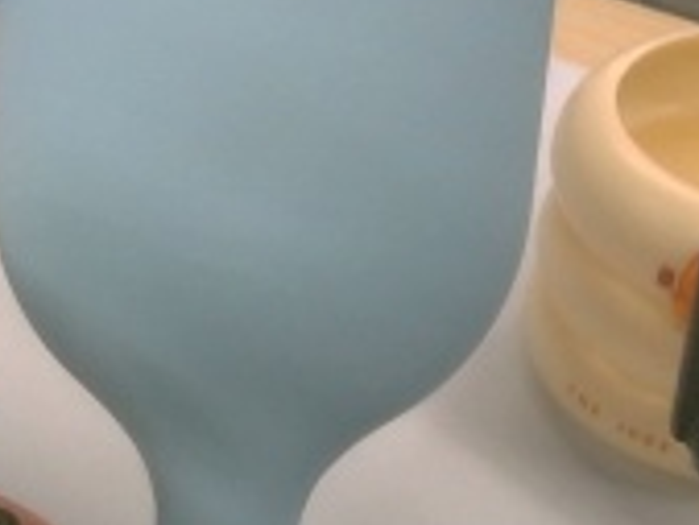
the spot at pixel (291,254) z distance from camera	101 millimetres
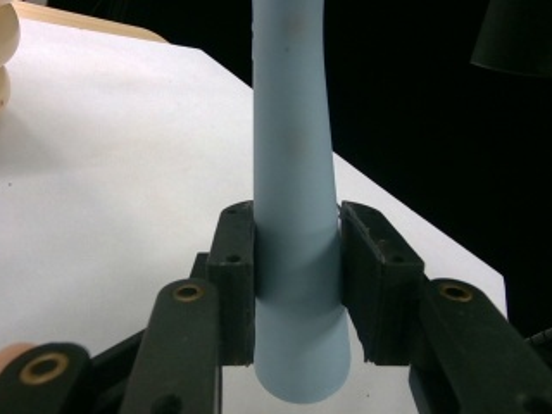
the spot at pixel (271,109) z distance from camera	93 millimetres
